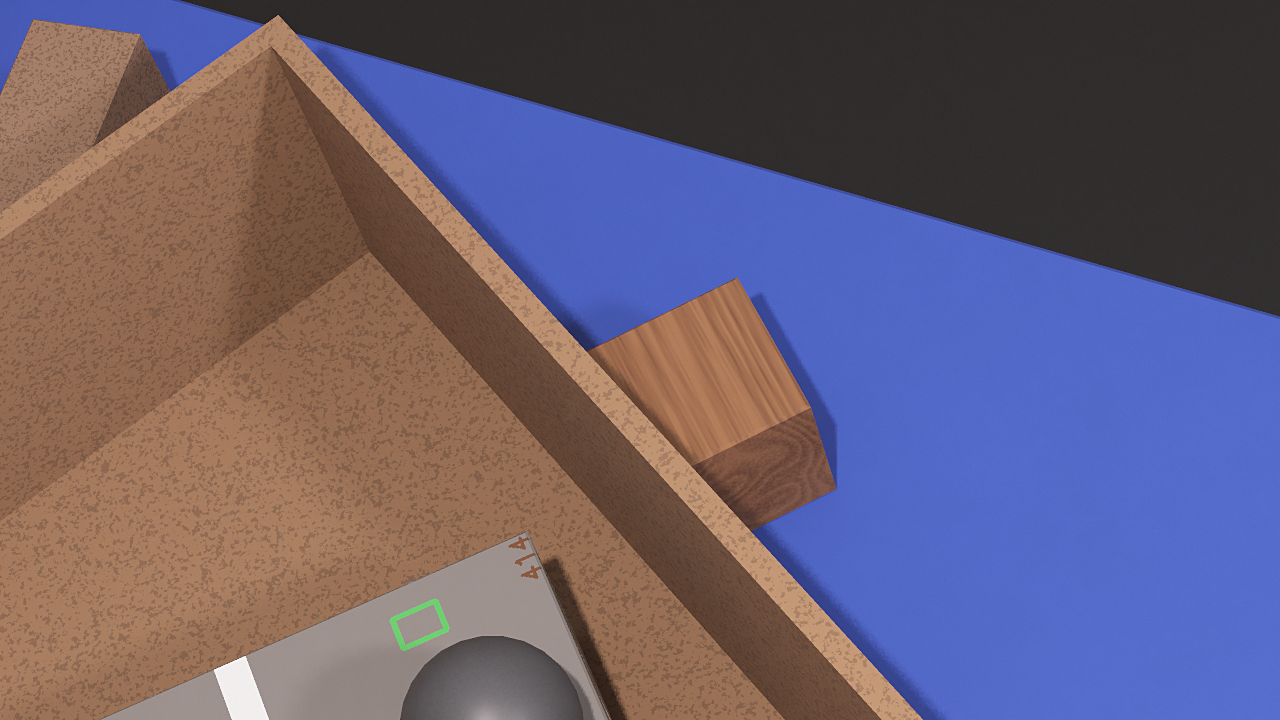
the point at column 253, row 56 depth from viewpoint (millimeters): 1128
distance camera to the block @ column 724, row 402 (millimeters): 1114
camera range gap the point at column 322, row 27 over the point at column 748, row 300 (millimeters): 983
